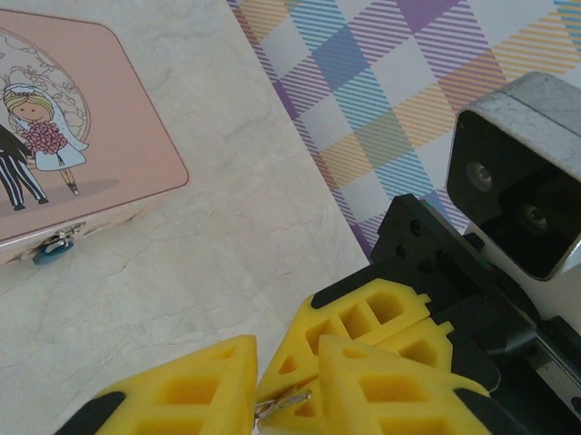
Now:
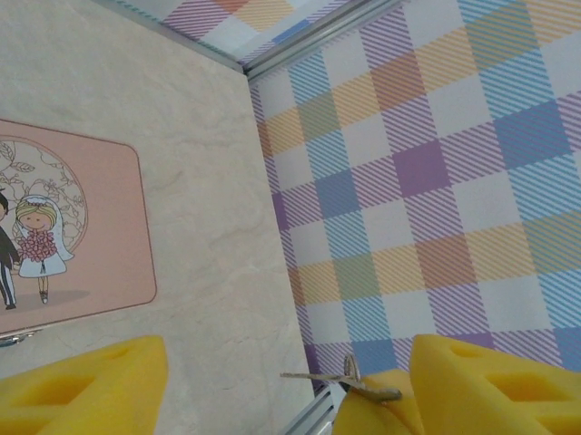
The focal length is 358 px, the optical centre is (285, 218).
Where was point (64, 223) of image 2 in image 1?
[64, 112]
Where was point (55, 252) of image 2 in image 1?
[67, 143]
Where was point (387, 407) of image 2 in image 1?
moved
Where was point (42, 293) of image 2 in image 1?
[69, 185]
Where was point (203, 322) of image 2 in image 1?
[245, 215]
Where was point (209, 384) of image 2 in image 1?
[270, 271]
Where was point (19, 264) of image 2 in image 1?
[33, 157]
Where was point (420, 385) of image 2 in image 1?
on the gripper
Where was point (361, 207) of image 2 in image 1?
[370, 63]
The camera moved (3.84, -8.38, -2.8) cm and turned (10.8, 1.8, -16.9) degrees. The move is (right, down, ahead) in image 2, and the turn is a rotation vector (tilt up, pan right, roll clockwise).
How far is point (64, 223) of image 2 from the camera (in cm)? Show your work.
Match in image 1: (64, 112)
Lens distortion: small
With the camera's turn undone = (64, 112) rotated by (-10.8, -1.8, 16.9) degrees = (90, 122)
Shift in y = 122 - 223 = -101 px
Pixels from centre = 122 - 218 = -96 px
Depth = (focal length · move down - pixels from centre · move ahead) / shift = (358 · (-8.38) - (-96) · (-2.8)) / (-101) = (-3000.04 - 268.8) / (-101) = -3268.84 / (-101) = 32.4 cm
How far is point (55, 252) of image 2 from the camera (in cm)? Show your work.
Match in image 1: (67, 143)
Lens distortion: small
With the camera's turn undone = (67, 143) rotated by (-10.8, -1.8, 16.9) degrees = (81, 150)
Shift in y = 150 - 252 = -102 px
Pixels from centre = 150 - 218 = -68 px
Depth = (focal length · move down - pixels from centre · move ahead) / shift = (358 · (-8.38) - (-68) · (-2.8)) / (-102) = (-3000.04 - 190.4) / (-102) = -3190.44 / (-102) = 31.3 cm
